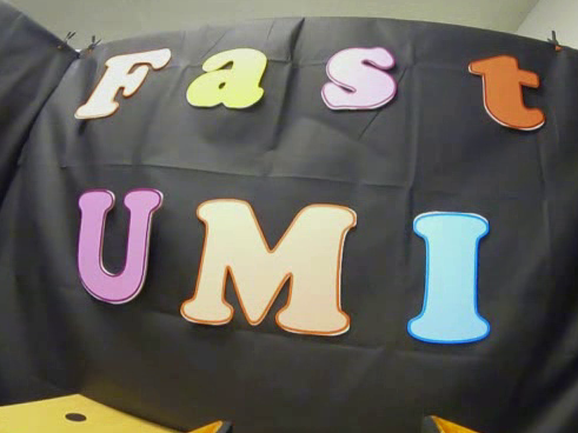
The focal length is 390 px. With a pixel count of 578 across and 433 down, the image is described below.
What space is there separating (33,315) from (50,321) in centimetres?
8.5

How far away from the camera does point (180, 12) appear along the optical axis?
2331 mm

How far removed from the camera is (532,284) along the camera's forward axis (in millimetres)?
674

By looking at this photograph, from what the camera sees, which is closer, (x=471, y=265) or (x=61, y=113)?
(x=471, y=265)

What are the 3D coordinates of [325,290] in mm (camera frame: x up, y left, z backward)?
(-177, -77, -786)

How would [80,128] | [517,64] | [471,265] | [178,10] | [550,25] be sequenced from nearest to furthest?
[471,265] < [517,64] < [80,128] < [550,25] < [178,10]

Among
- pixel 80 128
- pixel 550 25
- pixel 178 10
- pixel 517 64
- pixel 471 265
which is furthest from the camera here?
pixel 178 10

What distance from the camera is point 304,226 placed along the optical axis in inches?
33.08

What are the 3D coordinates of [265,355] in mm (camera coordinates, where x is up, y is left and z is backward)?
(-339, 56, -762)

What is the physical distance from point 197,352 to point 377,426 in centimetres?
44.3

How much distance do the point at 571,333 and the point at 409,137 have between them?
65.4 cm

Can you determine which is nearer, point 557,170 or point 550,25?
point 557,170

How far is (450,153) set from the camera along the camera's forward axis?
829mm

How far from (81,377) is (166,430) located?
0.995 feet

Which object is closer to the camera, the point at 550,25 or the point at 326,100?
the point at 326,100

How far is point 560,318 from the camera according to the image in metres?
0.64

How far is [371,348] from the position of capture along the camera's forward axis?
722 millimetres

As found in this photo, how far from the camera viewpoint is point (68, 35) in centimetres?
117.7

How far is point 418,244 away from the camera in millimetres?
776

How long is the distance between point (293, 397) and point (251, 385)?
3.90 inches

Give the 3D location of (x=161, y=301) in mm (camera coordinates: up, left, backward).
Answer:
(-221, 306, -839)

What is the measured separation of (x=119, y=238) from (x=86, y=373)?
1.410ft

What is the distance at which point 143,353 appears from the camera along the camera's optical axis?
0.82 meters
